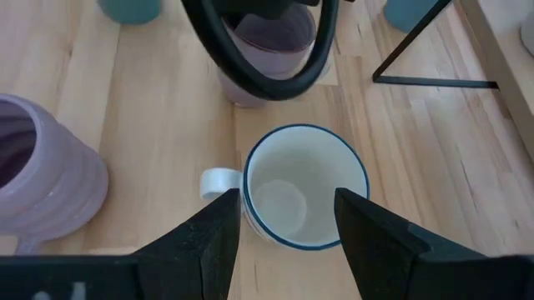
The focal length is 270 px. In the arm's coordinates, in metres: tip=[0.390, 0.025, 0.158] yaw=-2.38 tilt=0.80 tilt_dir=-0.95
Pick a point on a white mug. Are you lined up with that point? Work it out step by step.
White mug: at (303, 162)
Spot straight below the gripper: (266, 225)
Gap right in the picture ≈ 0.039 m
Gap up in the picture ≈ 0.061 m
Picture right, in the arm's axes = (cos(yaw), sin(yaw)) = (cos(-2.38), sin(-2.38)) = (-0.724, -0.690)
Picture up, in the arm's axes = (-sin(yaw), cos(yaw)) = (0.690, -0.724)
Move = gap right × picture right + gap up × picture up = 0.039 × (-0.724, -0.690) + 0.061 × (0.690, -0.724) = (0.014, -0.071) m
Goal = tip + move = (0.390, 0.025) + (0.014, -0.071) = (0.404, -0.046) m
Length of the move = √(0.014² + (-0.071)²) = 0.072 m
Lined up (within 0.02 m)? 0.072 ≥ 0.02, so no
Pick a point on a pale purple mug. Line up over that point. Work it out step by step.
Pale purple mug: at (52, 169)
Spot straight below the gripper: (266, 225)
Gap right in the picture ≈ -0.136 m
Gap up in the picture ≈ 0.031 m
Picture right, in the arm's axes = (cos(yaw), sin(yaw)) = (cos(-2.38), sin(-2.38)) = (-0.724, -0.690)
Picture up, in the arm's axes = (-sin(yaw), cos(yaw)) = (0.690, -0.724)
Move = gap right × picture right + gap up × picture up = -0.136 × (-0.724, -0.690) + 0.031 × (0.690, -0.724) = (0.120, 0.071) m
Goal = tip + move = (0.390, 0.025) + (0.120, 0.071) = (0.510, 0.096) m
Length of the move = √(0.120² + 0.071²) = 0.139 m
Lined up already (within 0.02 m)? 0.139 ≥ 0.02, so no
